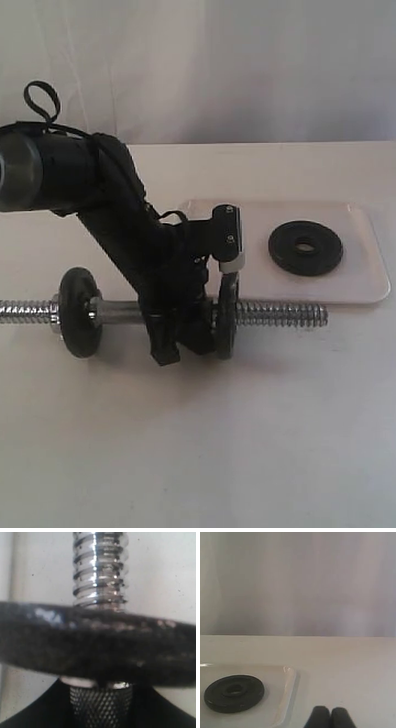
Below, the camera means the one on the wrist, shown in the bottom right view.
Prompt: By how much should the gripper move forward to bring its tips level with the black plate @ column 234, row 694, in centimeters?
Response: 32.5 centimeters

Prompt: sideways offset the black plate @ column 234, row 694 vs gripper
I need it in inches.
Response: 5.9 inches left

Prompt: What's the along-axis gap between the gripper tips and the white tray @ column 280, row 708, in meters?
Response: 0.309 meters

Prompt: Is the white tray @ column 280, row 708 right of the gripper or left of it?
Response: left

